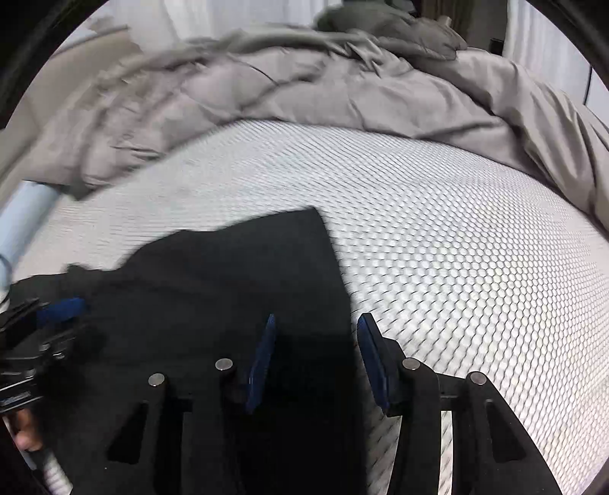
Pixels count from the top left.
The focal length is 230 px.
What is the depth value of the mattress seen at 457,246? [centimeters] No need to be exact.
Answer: I'd say 17 centimeters.
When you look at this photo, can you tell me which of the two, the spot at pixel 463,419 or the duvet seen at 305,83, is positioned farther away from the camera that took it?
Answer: The duvet seen at 305,83 is deeper.
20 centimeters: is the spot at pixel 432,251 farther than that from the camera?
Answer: no
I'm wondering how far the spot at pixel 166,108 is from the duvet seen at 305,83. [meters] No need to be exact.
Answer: Straight line: 0.30 meters.
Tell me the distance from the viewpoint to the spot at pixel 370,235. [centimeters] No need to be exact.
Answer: Approximately 19 centimeters.
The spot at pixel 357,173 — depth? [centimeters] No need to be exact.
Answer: Roughly 25 centimeters.
